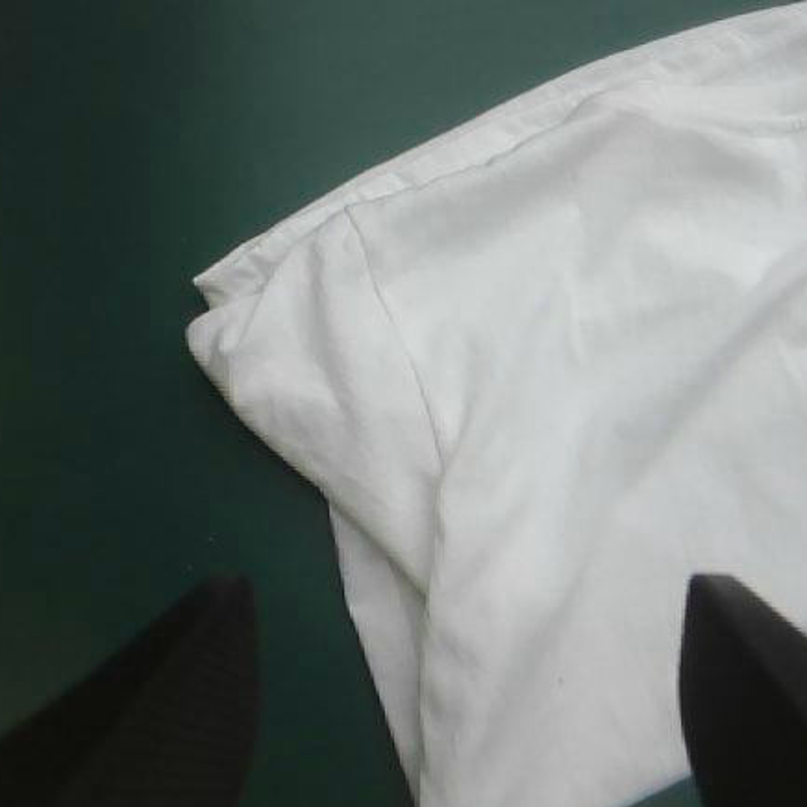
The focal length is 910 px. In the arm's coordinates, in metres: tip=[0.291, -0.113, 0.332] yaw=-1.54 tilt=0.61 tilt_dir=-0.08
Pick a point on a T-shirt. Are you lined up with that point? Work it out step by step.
T-shirt: pixel (717, 369)
Spot straight below the gripper: (428, 634)
Offset right in the picture: about 0.126 m
Offset up in the picture: about 0.108 m
Picture right, in the arm's axes = (cos(yaw), sin(yaw)) = (cos(-1.54), sin(-1.54)) = (0.031, -1.000)
Picture up, in the arm's axes = (-sin(yaw), cos(yaw)) = (1.000, 0.031)
Move = offset right * picture right + offset up * picture up = 0.126 * (0.031, -1.000) + 0.108 * (1.000, 0.031) = (0.112, -0.123) m
New position = tip + move = (0.291, -0.113) + (0.112, -0.123) = (0.403, -0.236) m
Length of the move = sqrt(0.112^2 + (-0.123)^2) = 0.166 m
Lined up (within 0.02 m)? 0.166 >= 0.02, so no
